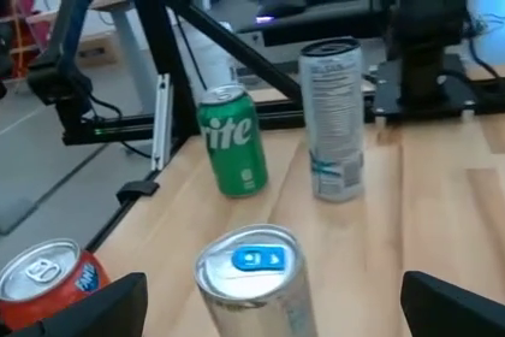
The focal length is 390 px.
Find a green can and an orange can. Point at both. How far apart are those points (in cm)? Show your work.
Green can: pixel (227, 118), depth ≈ 41.3 cm
Orange can: pixel (54, 275), depth ≈ 23.3 cm
Offset across the image ≈ 16.9 cm
Depth offset = 41.3 - 23.3 = 18.0 cm
Straight-line distance = √(offset across the image² + depth offset²) = √(16.9² + 18.0²) = 24.7 cm
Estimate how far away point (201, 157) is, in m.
0.595
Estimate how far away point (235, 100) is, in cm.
41.0
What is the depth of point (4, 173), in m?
2.852
